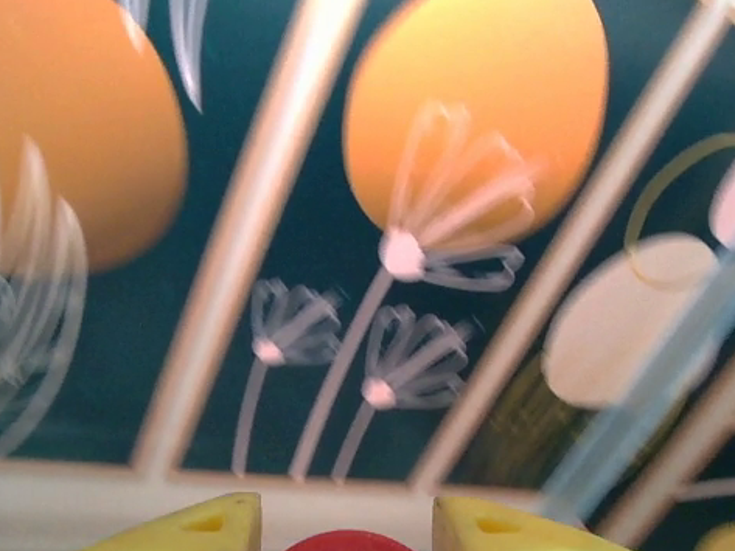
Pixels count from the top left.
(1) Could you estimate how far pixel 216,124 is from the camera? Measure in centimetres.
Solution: That's 47.0 centimetres.
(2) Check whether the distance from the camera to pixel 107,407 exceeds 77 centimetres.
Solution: no
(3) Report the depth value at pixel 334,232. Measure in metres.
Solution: 0.556 metres from the camera.
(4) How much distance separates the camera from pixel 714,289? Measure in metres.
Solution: 0.789 metres or so.
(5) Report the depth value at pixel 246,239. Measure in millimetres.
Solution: It's 526 millimetres away.
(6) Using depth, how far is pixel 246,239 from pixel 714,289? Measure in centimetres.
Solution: About 59.8 centimetres, straight-line.
